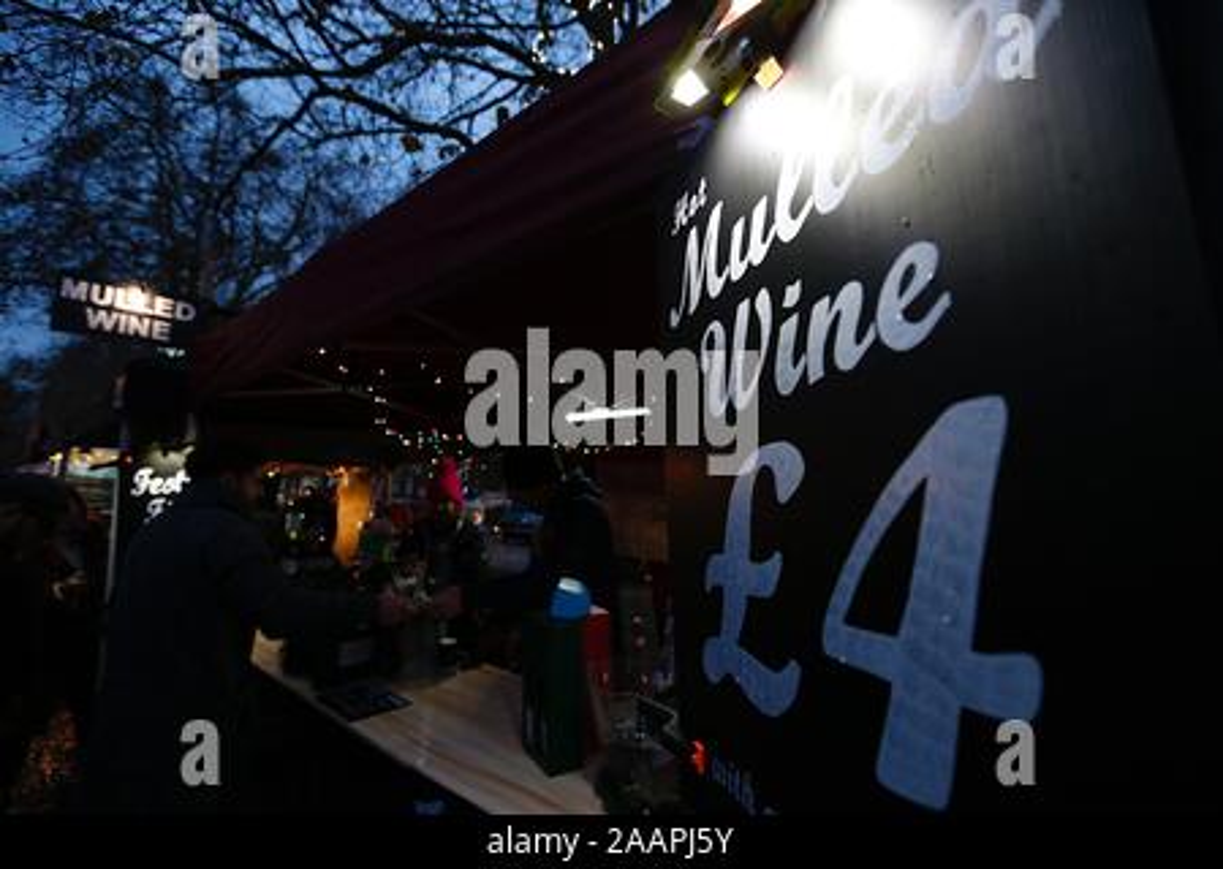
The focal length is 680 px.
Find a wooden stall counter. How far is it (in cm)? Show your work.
Position in the image: (457, 740)
Endpoints: (256, 650), (601, 805)
Span in pixels = sqrt((601 - 256)**2 + (805 - 650)**2) = 378 px
True span ~ 110.6 cm
Depth = focal length * true span / span in pixels = 680 * 110.6 / 378 = 199.0 cm
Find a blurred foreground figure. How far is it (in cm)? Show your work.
Position in the image: (199, 647)
Endpoints: (142, 810), (259, 460)
Span in pixels = sqrt((259 - 142)**2 + (810 - 460)**2) = 369 px
True span ~ 107.1 cm
Depth = focal length * true span / span in pixels = 680 * 107.1 / 369 = 197.4 cm
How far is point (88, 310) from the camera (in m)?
3.938
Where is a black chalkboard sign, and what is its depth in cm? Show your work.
Position in the image: (123, 313)
Endpoints: (52, 302), (199, 324)
Span in pixels = sqrt((199 - 52)**2 + (324 - 302)**2) = 149 px
True span ~ 88.5 cm
Depth = focal length * true span / span in pixels = 680 * 88.5 / 149 = 403.9 cm
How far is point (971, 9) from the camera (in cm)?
91.2
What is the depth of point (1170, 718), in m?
0.733
